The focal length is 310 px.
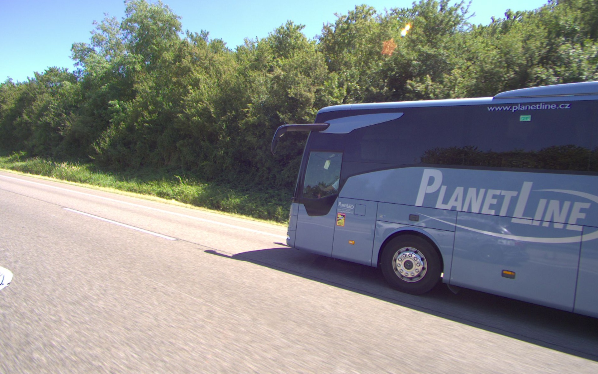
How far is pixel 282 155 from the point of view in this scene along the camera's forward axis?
21.0m

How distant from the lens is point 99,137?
34.0 meters

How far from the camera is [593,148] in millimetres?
4351

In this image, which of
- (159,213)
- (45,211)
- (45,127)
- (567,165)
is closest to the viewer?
(567,165)

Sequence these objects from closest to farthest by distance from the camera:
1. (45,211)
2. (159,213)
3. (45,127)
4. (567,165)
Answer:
1. (567,165)
2. (45,211)
3. (159,213)
4. (45,127)

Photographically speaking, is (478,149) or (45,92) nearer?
(478,149)

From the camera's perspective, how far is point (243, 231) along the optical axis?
10.8 metres

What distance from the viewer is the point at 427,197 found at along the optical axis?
5.36 metres

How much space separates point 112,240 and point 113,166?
28.2 meters

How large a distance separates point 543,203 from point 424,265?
2.14m

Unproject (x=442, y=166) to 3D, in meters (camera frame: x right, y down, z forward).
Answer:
(2.42, -0.47, 5.22)

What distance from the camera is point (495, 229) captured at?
4.86 metres

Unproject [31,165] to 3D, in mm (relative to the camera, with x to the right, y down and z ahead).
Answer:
(-30003, -3170, 34315)

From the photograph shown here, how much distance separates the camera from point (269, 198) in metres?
19.9

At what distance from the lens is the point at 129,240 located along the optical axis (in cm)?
705

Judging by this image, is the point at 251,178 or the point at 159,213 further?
the point at 251,178

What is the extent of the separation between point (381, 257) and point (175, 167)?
25909 mm

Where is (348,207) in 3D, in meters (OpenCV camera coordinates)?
(0.95, 0.22, 6.01)

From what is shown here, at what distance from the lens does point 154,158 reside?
97.1ft

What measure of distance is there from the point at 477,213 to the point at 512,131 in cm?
136

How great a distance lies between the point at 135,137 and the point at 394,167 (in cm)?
3115

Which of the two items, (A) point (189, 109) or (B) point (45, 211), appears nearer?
(B) point (45, 211)

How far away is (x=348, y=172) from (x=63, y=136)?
42275mm
